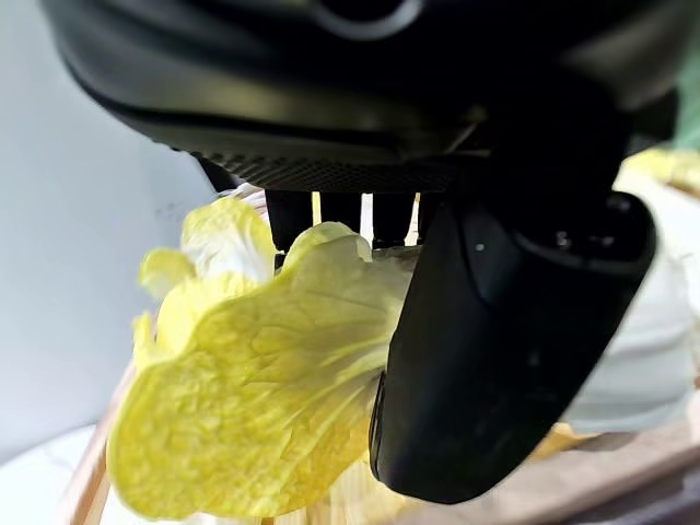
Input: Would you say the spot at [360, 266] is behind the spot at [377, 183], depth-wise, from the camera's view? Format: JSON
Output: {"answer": true}
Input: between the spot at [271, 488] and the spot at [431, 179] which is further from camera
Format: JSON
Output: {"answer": "spot at [271, 488]"}
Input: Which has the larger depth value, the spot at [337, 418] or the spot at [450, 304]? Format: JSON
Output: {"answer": "spot at [337, 418]"}
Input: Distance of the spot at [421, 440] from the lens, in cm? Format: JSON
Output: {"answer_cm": 6.4}
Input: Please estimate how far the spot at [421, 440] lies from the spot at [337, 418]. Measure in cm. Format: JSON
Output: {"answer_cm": 4.5}
